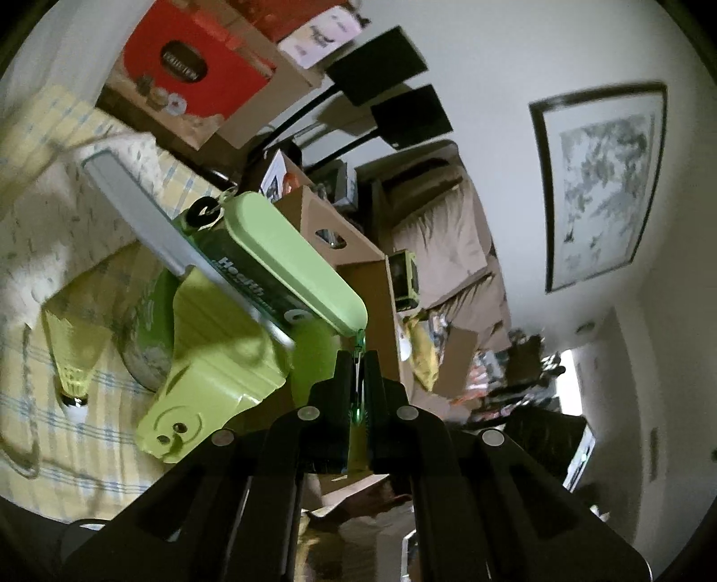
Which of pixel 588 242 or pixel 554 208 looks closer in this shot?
pixel 554 208

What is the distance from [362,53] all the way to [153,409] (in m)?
0.73

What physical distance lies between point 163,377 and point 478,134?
1.21 m

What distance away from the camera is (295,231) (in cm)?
13.3

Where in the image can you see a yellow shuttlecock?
(72,363)

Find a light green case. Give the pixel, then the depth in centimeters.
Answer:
[291, 259], 12.7 centimeters

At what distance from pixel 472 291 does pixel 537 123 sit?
94.3 centimetres

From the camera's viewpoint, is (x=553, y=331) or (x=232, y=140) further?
(x=553, y=331)

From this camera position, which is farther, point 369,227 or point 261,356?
point 369,227

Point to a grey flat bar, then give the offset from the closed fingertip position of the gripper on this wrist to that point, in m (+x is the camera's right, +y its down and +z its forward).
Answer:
[134,215], offset (-0.099, -0.067, -0.040)

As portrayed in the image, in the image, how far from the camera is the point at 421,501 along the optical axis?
4.7cm

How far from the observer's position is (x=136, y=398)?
16.8cm

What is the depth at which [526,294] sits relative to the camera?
199.0 centimetres

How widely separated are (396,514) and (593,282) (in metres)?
2.42

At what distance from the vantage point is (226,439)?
0.07m

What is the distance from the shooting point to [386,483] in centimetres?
121.9

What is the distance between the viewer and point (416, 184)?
100.7 cm

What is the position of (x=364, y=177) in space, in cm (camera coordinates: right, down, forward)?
(3.6, -46.7, 110.1)

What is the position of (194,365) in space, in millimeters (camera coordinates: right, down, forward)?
(-68, 33, 100)

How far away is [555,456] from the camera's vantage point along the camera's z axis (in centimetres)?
12.6
